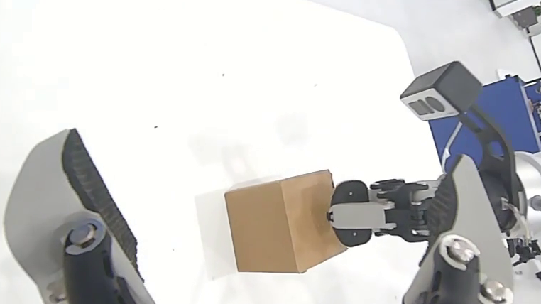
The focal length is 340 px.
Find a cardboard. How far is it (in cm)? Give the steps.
Location: (280, 224)
Edge pixels: (276, 181), (294, 272)
Apparent size = sqrt((294 - 276)^2 + (272 - 181)^2) = 93 px
Actual size: about 8.0 cm
Distance = focal length * actual size / apparent size = 340 * 8.0 / 93 = 29.2 cm
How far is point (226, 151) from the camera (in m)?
0.365
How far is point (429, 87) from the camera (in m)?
0.266
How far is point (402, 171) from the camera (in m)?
0.665
